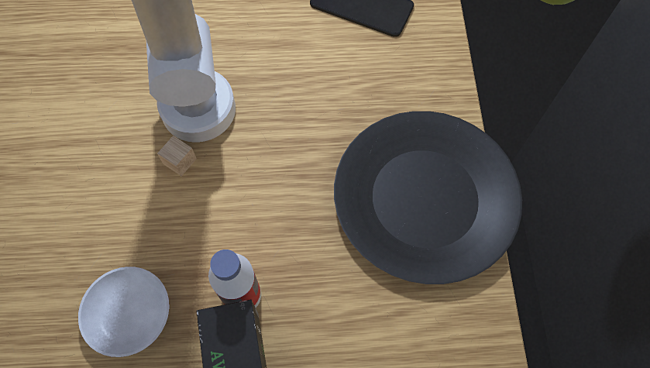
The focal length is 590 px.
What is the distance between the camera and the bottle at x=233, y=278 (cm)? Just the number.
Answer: 62.0
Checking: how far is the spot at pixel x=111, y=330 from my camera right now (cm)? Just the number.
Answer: 71.6
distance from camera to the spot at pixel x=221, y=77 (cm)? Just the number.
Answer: 82.7
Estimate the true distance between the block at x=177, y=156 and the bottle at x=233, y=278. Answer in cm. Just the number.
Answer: 23.2
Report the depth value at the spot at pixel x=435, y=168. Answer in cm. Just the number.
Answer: 80.6
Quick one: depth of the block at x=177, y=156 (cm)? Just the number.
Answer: 78.0
